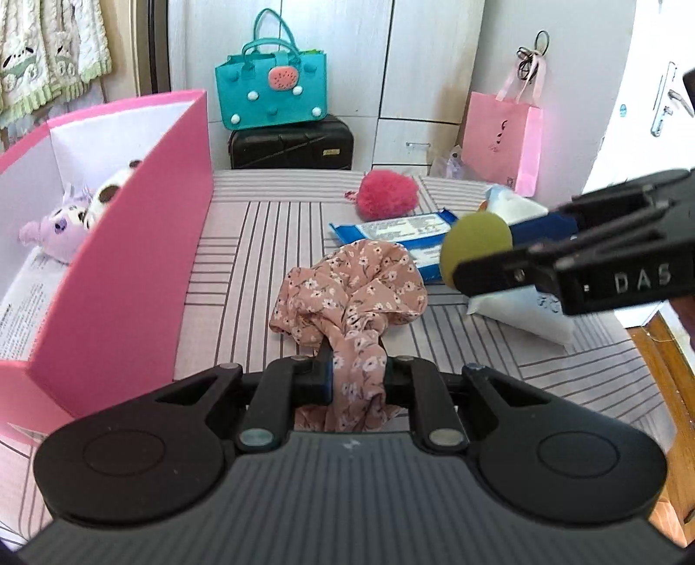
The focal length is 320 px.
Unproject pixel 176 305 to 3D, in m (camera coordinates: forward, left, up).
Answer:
(0.189, 0.113, -0.024)

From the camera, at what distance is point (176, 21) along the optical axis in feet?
2.16

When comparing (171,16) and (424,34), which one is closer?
(171,16)

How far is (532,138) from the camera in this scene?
71.0 cm

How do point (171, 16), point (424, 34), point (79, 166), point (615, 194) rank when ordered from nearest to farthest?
point (615, 194) < point (79, 166) < point (171, 16) < point (424, 34)

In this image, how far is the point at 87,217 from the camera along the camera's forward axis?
18.8 centimetres

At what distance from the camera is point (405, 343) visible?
0.680 feet

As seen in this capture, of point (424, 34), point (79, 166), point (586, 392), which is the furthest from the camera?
point (424, 34)

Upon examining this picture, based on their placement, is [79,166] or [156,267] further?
[79,166]

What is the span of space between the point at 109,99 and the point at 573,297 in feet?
4.47

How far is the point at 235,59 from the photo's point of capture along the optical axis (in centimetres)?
73.5

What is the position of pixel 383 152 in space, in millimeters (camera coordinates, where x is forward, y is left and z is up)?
(1172, -129, 440)

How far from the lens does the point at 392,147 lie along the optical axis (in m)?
1.17

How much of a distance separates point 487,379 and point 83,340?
130 millimetres

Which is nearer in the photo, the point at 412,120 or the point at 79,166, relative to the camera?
the point at 79,166

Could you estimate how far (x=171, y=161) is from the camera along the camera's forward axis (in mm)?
176

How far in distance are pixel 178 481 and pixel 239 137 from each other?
2.963ft

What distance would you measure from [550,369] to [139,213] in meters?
0.28

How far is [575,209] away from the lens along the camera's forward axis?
0.502ft

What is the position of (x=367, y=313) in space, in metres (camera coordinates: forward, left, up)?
(0.151, -0.008, -0.021)

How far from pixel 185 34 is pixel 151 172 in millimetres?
953

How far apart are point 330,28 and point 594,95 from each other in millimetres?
785

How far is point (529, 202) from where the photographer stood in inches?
10.69
